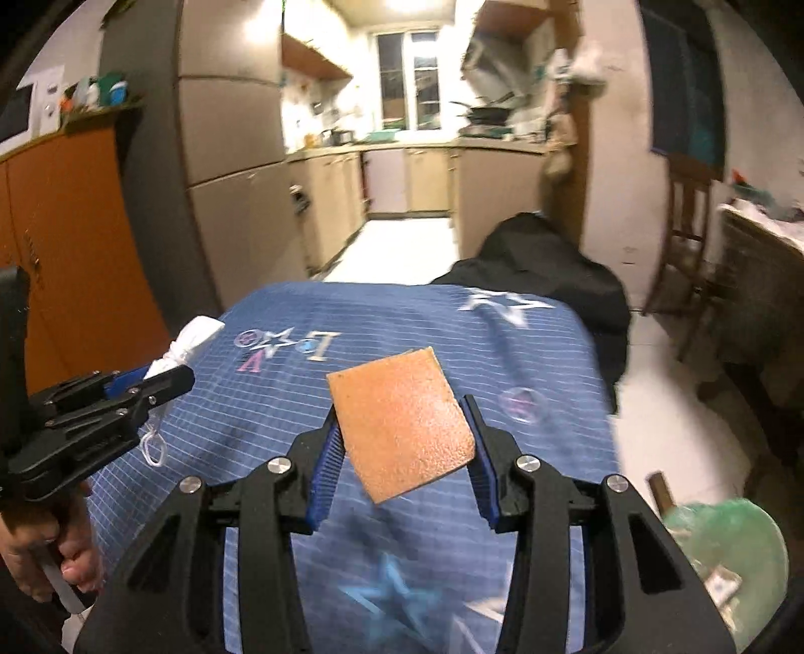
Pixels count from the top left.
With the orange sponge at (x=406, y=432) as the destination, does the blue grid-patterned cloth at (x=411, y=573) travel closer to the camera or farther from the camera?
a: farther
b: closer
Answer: b
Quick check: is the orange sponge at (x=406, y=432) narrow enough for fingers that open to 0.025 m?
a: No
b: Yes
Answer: a
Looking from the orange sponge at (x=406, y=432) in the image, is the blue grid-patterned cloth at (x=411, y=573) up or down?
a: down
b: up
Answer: a
